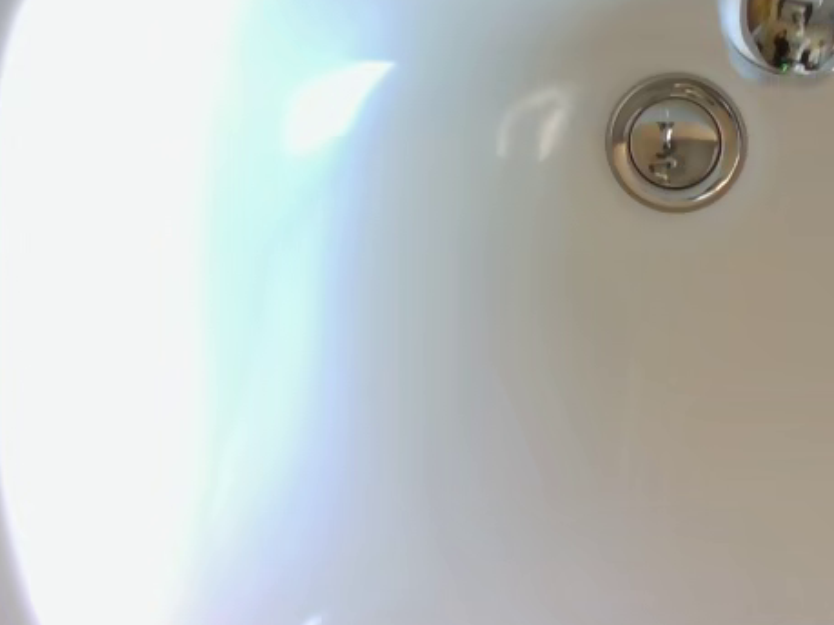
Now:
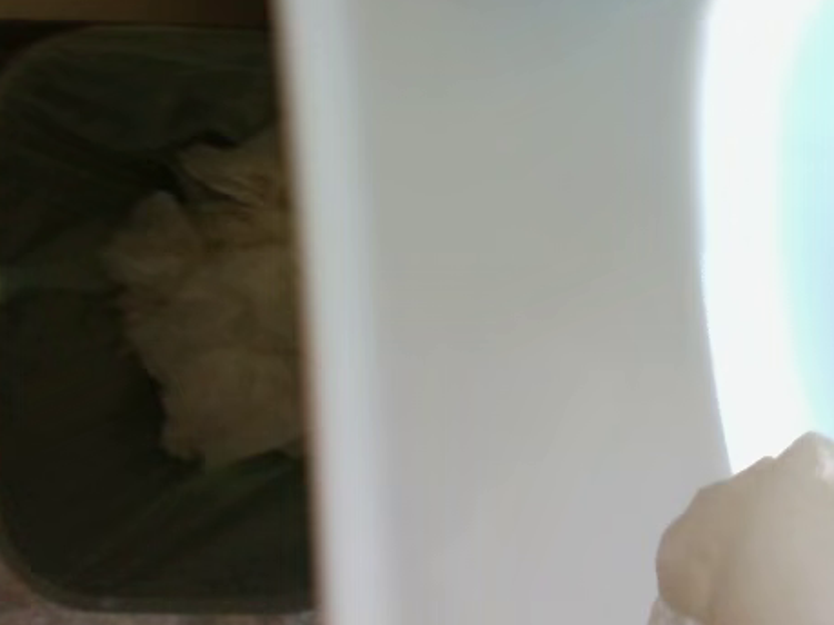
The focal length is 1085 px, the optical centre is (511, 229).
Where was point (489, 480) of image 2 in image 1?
out of view
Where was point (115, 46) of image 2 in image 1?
out of view
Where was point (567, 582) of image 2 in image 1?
out of view
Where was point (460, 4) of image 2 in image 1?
out of view
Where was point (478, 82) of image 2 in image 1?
out of view
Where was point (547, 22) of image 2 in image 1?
out of view
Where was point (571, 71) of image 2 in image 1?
out of view
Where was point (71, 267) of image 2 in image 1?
out of view
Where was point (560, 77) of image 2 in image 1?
out of view
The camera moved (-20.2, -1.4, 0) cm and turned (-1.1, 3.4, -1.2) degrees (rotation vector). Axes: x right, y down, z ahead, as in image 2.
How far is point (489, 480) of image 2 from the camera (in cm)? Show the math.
Same point in image 1: out of view, so can't triangulate
Estimated depth ≈ 28.5 cm
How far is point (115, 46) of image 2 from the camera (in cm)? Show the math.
Same point in image 1: out of view, so can't triangulate
Estimated depth ≈ 76.4 cm
